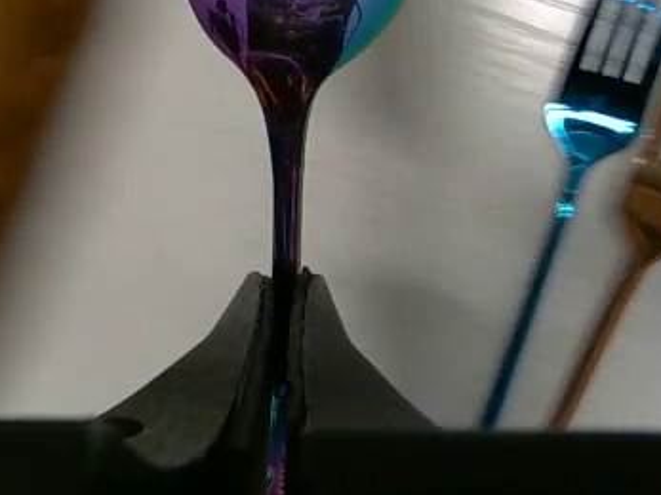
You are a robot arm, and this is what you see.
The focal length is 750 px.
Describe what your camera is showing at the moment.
A gripper's dark jaws are closed around the handle of a shiny purple, rainbow-tinted utensil, with a blue fork and a copper-coloured utensil lying on a pale surface to the right.
I want to know how far the blue fork @ [604, 105] is from the camera. Roughly is fine.
7 inches.
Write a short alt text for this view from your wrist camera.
Gripper jaws hold an iridescent purple utensil above a pale surface, beside other colourful metal cutlery.
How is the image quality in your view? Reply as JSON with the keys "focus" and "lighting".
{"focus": "soft, with blurry areas", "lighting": "dim and uneven, with bright reflections on the metal"}
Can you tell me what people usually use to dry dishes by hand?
A tea towel
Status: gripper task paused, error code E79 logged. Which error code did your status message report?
The error code reported was E79.
